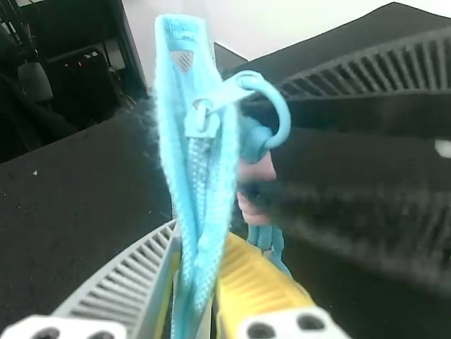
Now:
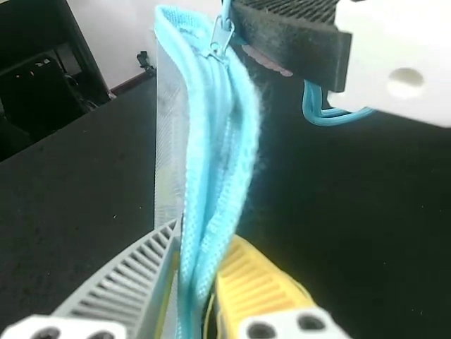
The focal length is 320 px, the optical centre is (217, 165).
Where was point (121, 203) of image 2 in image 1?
[157, 199]
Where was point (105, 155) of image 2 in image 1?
[145, 150]
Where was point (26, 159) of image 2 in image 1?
[71, 146]
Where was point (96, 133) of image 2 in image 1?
[139, 128]
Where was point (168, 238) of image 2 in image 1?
on the gripper
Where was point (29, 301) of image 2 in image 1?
[61, 281]
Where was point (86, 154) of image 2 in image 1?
[128, 147]
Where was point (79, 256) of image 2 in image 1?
[112, 244]
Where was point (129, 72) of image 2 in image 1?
hidden
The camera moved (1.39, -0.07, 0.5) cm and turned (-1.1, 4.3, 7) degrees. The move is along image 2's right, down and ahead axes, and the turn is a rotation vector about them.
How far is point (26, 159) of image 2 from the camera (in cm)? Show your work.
In image 1: (71, 146)
Lens distortion: small
With the camera's turn undone = (71, 146) rotated by (1.1, -4.3, -7) degrees = (39, 159)
Disparity in x = 39 - 26 = 13 px
Pixels from centre = 39 - 217 = -178 px
Depth = (focal length × move right - pixels from centre × move ahead) / disparity = (320 × 1.39 - (-178) × 0.5) / 13 = (444.8 - (-89)) / 13 = 533.8 / 13 = 41.1 cm
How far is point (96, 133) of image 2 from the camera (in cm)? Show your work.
In image 1: (139, 128)
Lens distortion: small
With the camera's turn undone = (139, 128) rotated by (1.1, -4.3, -7) degrees = (108, 132)
Disparity in x = 108 - 96 = 12 px
Pixels from centre = 108 - 217 = -109 px
Depth = (focal length × move right - pixels from centre × move ahead) / disparity = (320 × 1.39 - (-109) × 0.5) / 12 = (444.8 - (-54.5)) / 12 = 499.3 / 12 = 41.6 cm
